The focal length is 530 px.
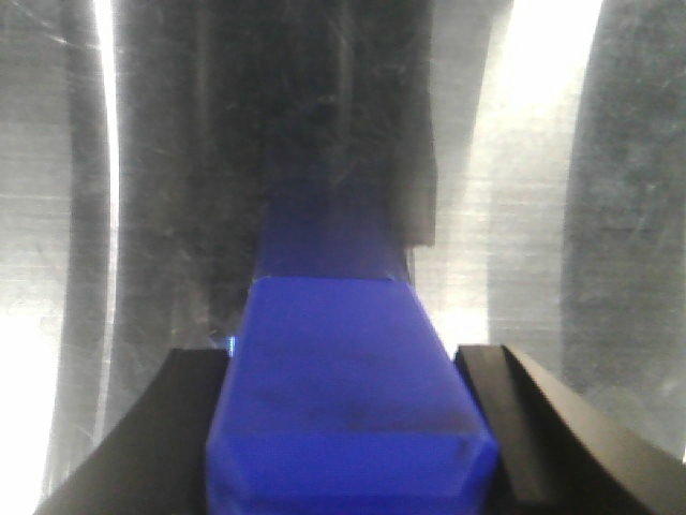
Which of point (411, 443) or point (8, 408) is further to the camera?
point (8, 408)

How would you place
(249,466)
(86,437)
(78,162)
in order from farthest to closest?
(86,437) > (78,162) > (249,466)

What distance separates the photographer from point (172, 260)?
0.139 metres

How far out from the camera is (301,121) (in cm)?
13.4

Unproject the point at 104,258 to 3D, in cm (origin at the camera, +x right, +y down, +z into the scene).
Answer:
(-6.2, 0.5, 13.8)

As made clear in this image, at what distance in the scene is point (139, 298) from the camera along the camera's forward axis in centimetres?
14.1

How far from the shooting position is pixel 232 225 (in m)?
0.139

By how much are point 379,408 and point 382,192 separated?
73 millimetres

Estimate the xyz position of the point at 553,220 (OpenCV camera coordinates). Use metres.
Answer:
(0.058, -0.006, 0.149)

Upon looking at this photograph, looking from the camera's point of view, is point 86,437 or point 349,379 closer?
point 349,379

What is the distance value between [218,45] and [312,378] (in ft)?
0.274

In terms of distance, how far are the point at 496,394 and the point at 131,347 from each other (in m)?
0.099

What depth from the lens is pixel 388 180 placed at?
0.459 feet

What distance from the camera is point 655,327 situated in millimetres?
161

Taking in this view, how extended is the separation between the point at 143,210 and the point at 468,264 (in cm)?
8.8

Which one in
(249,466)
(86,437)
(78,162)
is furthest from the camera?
(86,437)

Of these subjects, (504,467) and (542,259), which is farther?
(542,259)

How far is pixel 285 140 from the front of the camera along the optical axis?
13.5cm

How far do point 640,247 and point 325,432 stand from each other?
0.404 feet

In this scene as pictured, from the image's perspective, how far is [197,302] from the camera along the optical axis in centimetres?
14.3

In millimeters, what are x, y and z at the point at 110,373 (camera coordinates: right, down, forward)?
(-65, 37, 148)

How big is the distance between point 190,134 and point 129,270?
0.129 feet

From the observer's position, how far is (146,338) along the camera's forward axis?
14.5cm
